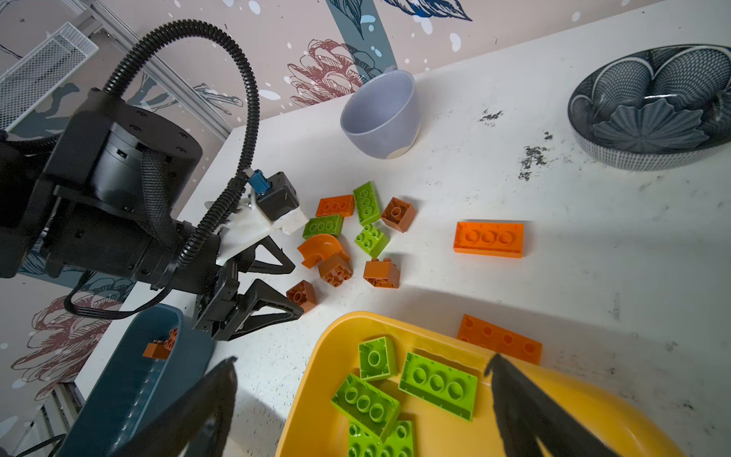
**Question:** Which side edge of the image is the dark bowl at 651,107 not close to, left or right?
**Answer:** left

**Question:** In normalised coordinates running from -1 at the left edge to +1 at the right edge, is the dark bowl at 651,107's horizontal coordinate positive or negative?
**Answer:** positive

